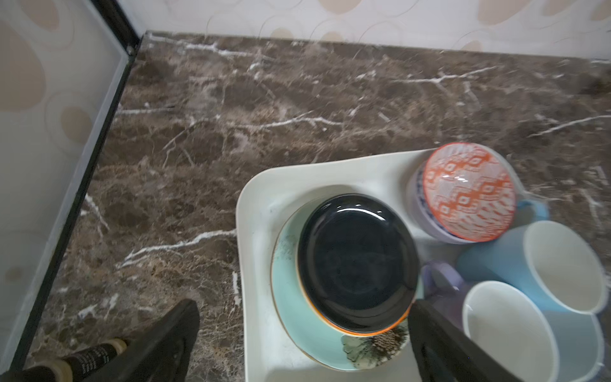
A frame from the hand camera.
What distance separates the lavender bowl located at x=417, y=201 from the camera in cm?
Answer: Looking through the camera, the lavender bowl located at x=417, y=201 is about 27.4 cm away.
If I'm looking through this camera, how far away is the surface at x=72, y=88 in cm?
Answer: The camera is separated from the surface at x=72, y=88 by 35.9 cm.
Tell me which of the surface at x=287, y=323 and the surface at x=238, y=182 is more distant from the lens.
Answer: In this photo, of the surface at x=287, y=323 and the surface at x=238, y=182, the more distant one is the surface at x=238, y=182.
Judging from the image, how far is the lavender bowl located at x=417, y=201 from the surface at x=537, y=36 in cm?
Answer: The distance from the lavender bowl located at x=417, y=201 to the surface at x=537, y=36 is 56.1 cm.
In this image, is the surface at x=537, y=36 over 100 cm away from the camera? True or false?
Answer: false
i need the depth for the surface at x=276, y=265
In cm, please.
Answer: By my estimate, the surface at x=276, y=265 is 26.6 cm from the camera.
